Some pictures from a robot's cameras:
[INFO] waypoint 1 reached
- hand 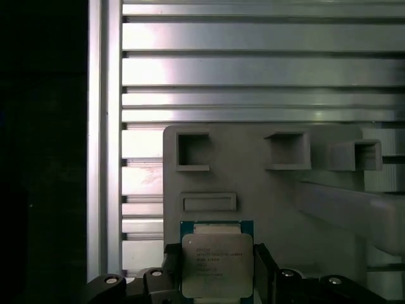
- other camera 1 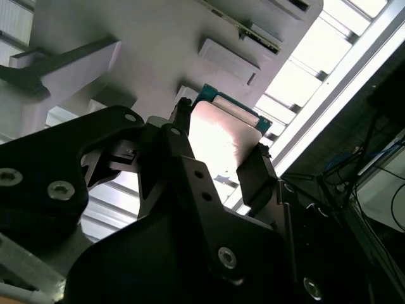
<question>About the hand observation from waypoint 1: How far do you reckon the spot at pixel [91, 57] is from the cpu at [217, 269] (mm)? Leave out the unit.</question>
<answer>252</answer>
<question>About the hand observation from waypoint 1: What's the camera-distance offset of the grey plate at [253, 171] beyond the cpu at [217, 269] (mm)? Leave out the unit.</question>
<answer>121</answer>
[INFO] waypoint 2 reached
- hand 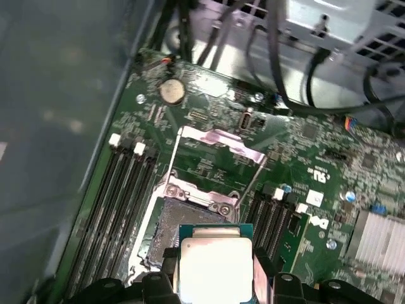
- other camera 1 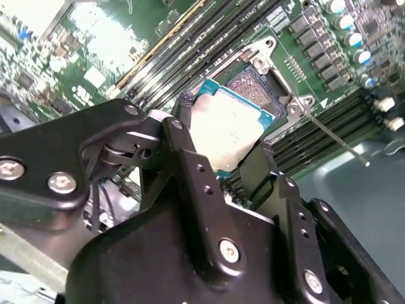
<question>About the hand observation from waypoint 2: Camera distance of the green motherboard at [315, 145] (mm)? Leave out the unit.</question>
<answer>217</answer>
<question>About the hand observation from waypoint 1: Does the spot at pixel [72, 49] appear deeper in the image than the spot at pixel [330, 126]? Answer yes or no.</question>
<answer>yes</answer>
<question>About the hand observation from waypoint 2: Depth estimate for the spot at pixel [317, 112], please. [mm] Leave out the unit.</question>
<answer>210</answer>
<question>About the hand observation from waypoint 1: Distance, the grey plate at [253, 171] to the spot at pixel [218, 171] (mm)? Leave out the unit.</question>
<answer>37</answer>
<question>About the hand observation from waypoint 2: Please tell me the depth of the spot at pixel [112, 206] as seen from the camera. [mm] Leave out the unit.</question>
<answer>207</answer>
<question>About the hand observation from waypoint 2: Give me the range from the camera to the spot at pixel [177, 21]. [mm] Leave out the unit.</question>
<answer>233</answer>
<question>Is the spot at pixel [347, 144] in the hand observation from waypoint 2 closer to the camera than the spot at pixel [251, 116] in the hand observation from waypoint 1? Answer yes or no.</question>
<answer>yes</answer>
